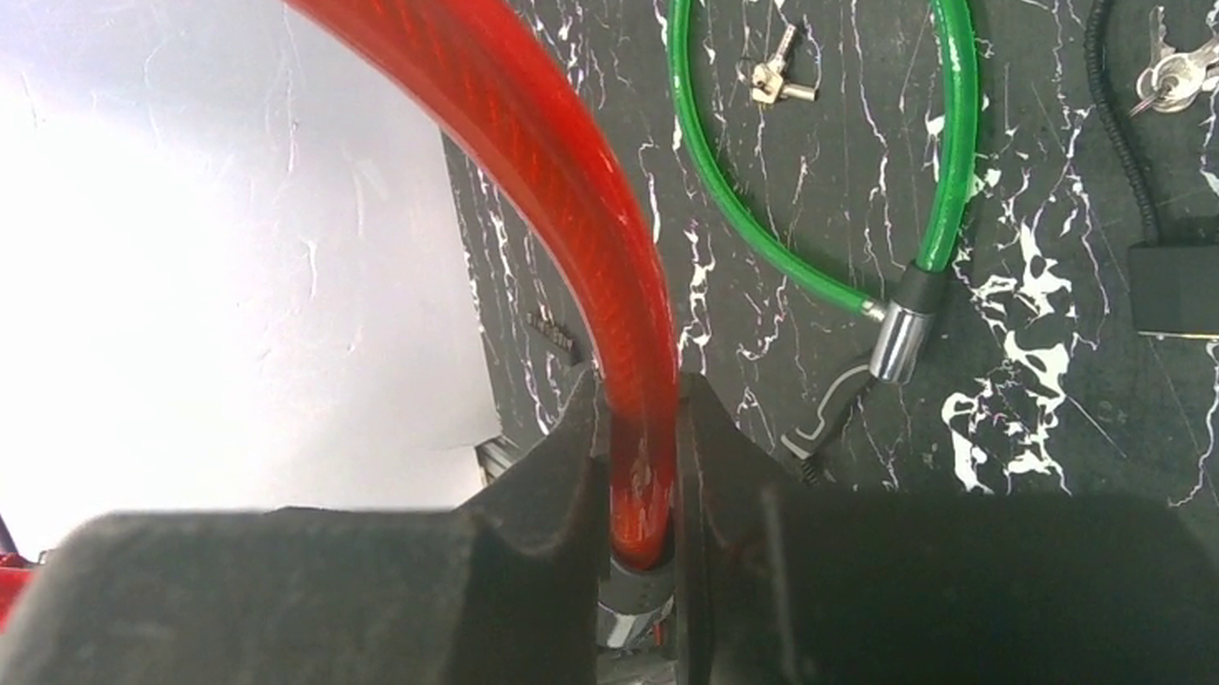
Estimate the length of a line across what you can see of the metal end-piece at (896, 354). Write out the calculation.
Physical size ≈ 3.6 cm
Edge pixels: (889, 380), (911, 310)
Size in the image = √((911 − 889)² + (380 − 310)²) = 73 px
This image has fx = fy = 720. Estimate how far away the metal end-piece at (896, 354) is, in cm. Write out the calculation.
Distance = focal length × physical size / size in the image = 720 × 3.6 / 73 = 35.5 cm
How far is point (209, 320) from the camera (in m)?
0.694
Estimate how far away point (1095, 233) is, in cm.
27.6
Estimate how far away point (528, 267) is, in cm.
66.8
